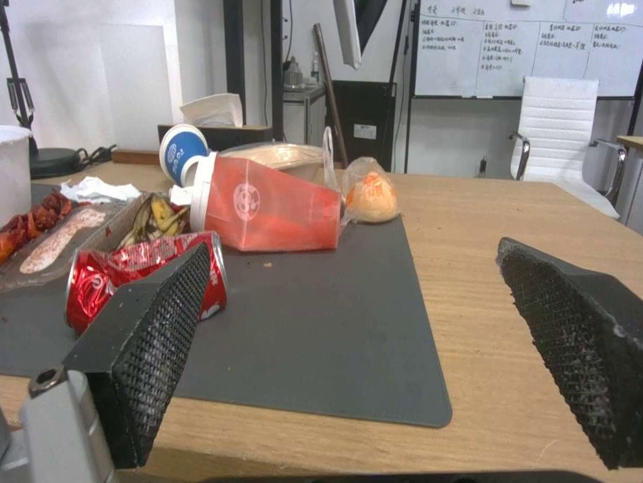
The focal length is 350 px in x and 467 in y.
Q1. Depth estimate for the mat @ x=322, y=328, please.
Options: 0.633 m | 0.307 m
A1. 0.307 m

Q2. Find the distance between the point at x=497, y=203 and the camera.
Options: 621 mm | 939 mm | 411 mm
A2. 621 mm

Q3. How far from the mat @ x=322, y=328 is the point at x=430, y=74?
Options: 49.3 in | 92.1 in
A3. 92.1 in

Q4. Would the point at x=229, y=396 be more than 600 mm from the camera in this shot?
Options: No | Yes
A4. No

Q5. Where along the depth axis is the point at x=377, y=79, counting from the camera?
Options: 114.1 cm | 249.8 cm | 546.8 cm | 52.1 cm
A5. 249.8 cm

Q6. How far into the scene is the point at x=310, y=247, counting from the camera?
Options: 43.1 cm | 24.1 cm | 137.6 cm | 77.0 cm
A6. 43.1 cm

